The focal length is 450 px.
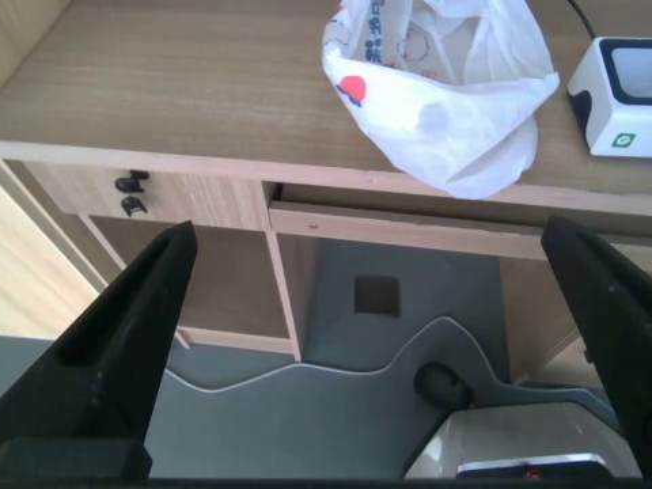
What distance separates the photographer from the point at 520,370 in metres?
0.958

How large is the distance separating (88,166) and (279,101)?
0.761 ft

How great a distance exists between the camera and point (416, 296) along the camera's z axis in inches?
44.52

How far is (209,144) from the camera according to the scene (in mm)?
475

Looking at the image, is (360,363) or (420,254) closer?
(360,363)

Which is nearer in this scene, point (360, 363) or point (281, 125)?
point (281, 125)

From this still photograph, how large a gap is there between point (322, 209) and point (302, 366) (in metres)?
0.584

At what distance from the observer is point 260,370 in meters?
1.031

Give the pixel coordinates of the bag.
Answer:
(443, 82)

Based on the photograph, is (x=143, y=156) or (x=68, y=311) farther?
(x=68, y=311)

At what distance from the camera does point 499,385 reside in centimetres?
100.3

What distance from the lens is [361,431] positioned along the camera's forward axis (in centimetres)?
95.5

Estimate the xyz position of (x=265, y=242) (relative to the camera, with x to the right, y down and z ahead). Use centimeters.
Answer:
(-14.5, -0.2, 107.0)

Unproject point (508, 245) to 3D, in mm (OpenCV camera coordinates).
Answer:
(225, 2, 553)

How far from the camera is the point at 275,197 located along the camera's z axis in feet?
1.831

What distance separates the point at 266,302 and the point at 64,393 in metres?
0.915

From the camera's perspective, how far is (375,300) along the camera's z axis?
112.5 centimetres

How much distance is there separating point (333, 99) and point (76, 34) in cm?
35.9
